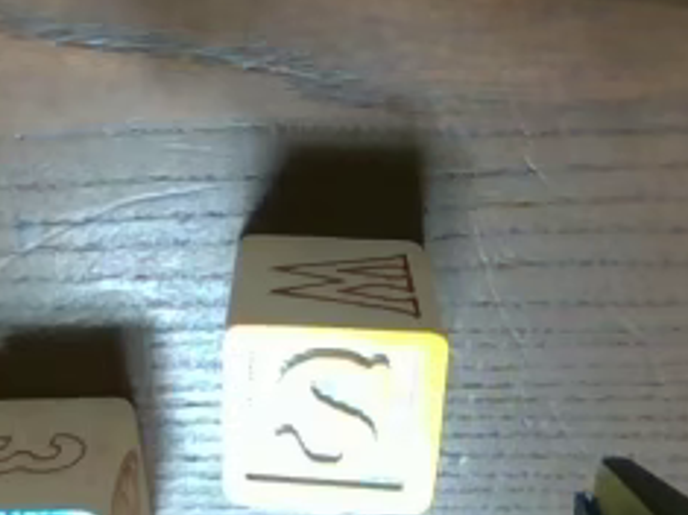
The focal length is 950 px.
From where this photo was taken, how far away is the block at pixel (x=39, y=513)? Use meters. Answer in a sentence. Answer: Looking through the camera, the block at pixel (x=39, y=513) is about 0.141 m away.
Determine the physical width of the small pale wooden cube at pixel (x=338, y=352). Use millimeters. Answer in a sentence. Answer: To fit around the small pale wooden cube at pixel (x=338, y=352), the fingers should spread 30 mm.
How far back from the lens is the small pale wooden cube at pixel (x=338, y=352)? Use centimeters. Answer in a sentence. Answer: In camera coordinates, the small pale wooden cube at pixel (x=338, y=352) has a depth of 12.8 cm.
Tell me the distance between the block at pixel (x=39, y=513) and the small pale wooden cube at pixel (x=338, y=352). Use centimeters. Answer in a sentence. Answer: The block at pixel (x=39, y=513) and the small pale wooden cube at pixel (x=338, y=352) are 5.2 cm apart.
